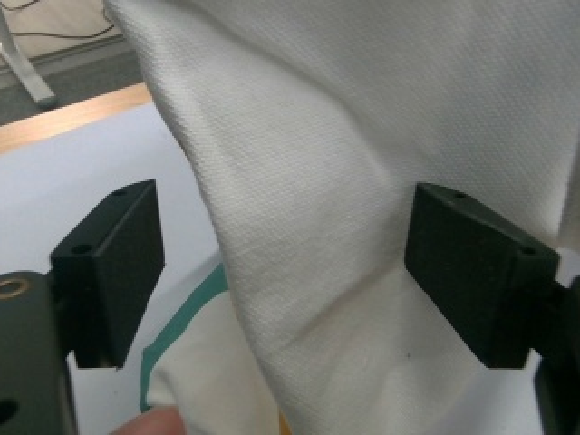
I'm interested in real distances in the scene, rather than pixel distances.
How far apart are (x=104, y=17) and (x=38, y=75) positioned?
1.960 feet

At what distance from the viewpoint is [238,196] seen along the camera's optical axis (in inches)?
3.68

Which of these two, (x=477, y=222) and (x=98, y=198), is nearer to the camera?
(x=477, y=222)

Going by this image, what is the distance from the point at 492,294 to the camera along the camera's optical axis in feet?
0.273

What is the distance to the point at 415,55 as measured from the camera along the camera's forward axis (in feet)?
0.367

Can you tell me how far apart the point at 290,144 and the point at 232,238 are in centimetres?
2.8

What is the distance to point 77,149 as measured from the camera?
1.121 feet

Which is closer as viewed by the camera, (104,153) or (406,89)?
(406,89)

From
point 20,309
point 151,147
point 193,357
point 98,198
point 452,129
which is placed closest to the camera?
point 20,309

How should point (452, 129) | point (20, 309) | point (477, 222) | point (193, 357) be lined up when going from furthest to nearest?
point (193, 357)
point (452, 129)
point (477, 222)
point (20, 309)

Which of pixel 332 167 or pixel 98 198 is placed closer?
pixel 332 167

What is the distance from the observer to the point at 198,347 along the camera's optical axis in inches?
8.23

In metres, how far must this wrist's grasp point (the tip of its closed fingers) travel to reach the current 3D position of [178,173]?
0.261

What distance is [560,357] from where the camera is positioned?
0.243 feet

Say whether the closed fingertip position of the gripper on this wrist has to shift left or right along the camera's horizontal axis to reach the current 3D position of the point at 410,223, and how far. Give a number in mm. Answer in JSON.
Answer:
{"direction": "right", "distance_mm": 38}

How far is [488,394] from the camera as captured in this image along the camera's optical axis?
272 mm

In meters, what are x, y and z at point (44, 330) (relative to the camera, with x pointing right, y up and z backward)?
(-0.038, -0.018, -0.058)

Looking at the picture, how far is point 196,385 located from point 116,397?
6.6 centimetres

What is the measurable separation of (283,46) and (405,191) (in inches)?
2.12

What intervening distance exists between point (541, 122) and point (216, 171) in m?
0.077

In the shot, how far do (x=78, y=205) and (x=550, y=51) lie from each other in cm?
31.3

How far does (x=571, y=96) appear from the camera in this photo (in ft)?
0.308

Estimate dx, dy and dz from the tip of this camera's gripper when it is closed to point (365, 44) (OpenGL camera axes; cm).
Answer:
(2.5, 4.4, -0.4)

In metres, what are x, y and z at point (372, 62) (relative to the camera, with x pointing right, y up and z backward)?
(0.023, 0.044, -0.114)

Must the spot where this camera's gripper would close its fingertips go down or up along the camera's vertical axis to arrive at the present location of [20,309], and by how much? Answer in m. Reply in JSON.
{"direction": "down", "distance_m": 0.020}

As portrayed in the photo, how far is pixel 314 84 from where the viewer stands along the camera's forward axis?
10.0cm

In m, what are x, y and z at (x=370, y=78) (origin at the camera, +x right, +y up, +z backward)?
(0.023, 0.040, -0.116)
